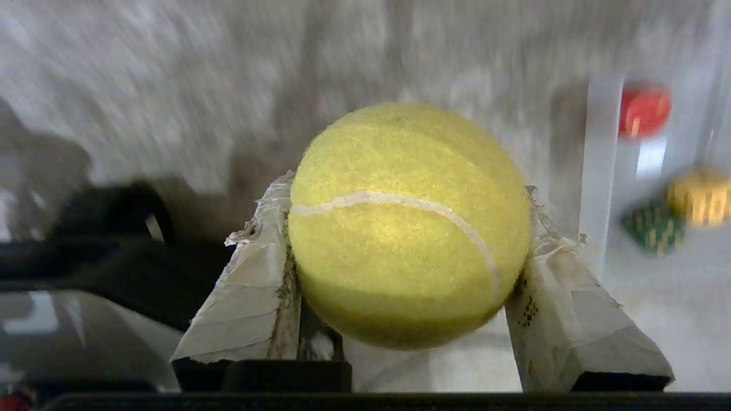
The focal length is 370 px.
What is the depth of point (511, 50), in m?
0.413
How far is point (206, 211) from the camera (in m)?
0.517
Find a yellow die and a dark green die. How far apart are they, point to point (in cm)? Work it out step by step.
Yellow die: at (699, 194), depth ≈ 43.1 cm
Dark green die: at (653, 224), depth ≈ 45.1 cm
Offset across the image ≈ 5.3 cm
Depth offset = 45.1 - 43.1 = 2.0 cm
Distance = √(offset across the image² + depth offset²) = √(5.3² + 2.0²) = 5.7 cm
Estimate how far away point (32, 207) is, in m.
0.523
